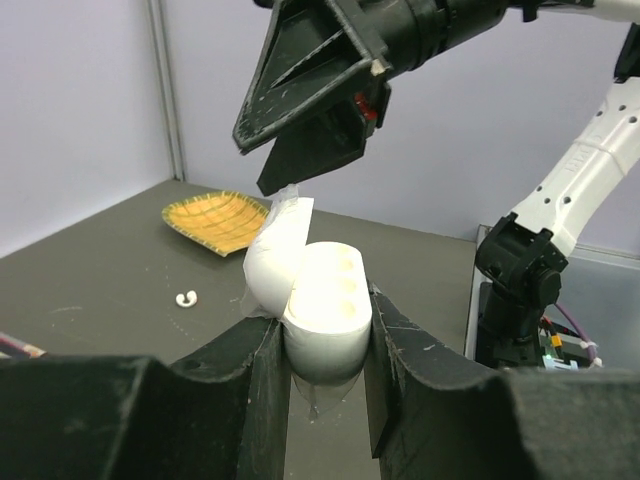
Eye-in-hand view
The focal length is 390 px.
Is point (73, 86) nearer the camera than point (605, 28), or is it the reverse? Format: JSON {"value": "point (605, 28)"}
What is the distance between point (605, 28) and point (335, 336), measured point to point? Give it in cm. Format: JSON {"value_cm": 71.5}
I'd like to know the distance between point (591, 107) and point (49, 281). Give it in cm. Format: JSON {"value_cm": 88.1}
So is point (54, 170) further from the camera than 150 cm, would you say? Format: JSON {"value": false}
